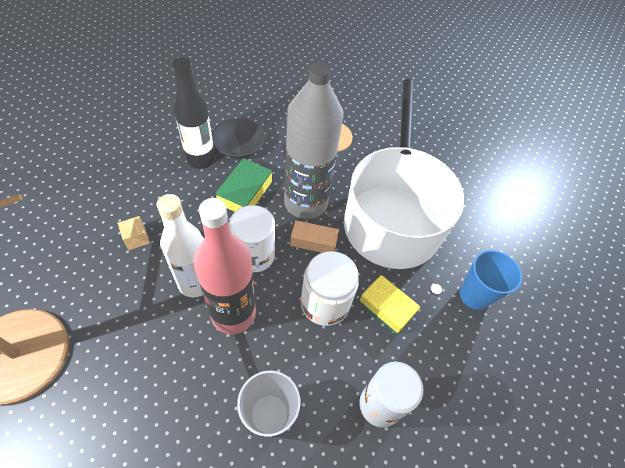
The cup at 269,403 and the block at 133,232 differ in depth, and the closer of them is the cup.
The distance between the lens and the sponge at 244,185 is 84.2 cm.
Of point 618,120 and point 255,417, the lower depth value goes to point 255,417.
The depth of the box at 313,237 is 79.4 cm.
The image puts point 204,245 at a depth of 54.0 cm.
When point 412,267 and point 337,272 are compared by distance to the camera, the closer is point 337,272.
From the viewpoint of this photo, point 26,169 is 86.7 cm away.
From the lens, point 324,450 is about 63.6 cm away.
